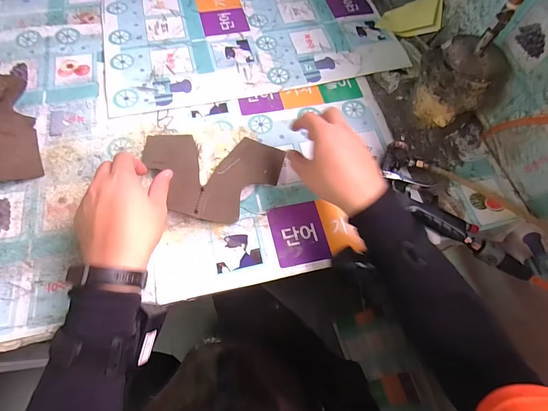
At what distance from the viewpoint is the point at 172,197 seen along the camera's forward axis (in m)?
0.400

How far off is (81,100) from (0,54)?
186 mm

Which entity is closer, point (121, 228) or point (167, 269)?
point (121, 228)

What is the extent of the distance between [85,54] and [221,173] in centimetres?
36.0

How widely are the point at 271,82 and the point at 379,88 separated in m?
0.188

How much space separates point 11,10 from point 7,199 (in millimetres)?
426

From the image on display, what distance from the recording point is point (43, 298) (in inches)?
14.17

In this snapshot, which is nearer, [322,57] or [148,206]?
[148,206]

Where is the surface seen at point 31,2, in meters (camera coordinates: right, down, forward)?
(-0.471, -0.394, 0.591)

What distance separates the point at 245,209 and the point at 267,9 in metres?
0.438

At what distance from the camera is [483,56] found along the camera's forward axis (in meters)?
0.397

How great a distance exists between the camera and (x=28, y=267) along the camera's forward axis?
1.226 feet

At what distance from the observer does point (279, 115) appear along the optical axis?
0.498m

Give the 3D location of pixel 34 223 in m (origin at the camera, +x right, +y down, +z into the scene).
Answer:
(-0.315, 0.024, 0.399)

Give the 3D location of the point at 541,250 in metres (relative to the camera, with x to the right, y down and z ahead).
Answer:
(0.389, 0.065, 0.441)

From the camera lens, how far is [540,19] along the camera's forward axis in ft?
1.311

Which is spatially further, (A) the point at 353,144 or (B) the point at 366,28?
(B) the point at 366,28

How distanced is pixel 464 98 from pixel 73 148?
0.560 meters

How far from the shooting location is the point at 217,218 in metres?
0.402

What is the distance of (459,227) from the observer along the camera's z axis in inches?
16.30

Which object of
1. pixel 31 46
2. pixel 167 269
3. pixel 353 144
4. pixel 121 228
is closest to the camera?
pixel 121 228

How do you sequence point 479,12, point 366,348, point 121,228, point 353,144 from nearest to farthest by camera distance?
1. point 121,228
2. point 353,144
3. point 479,12
4. point 366,348

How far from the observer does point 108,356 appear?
0.876 feet
